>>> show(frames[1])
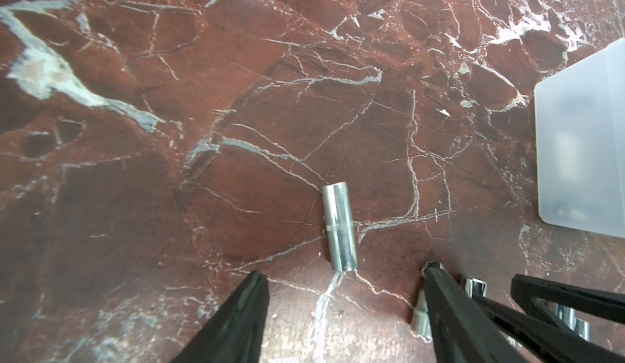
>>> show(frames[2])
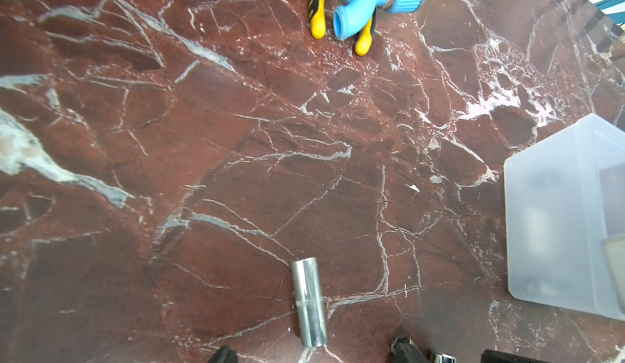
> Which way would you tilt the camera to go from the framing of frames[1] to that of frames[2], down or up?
up
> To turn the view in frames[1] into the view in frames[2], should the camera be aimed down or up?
up
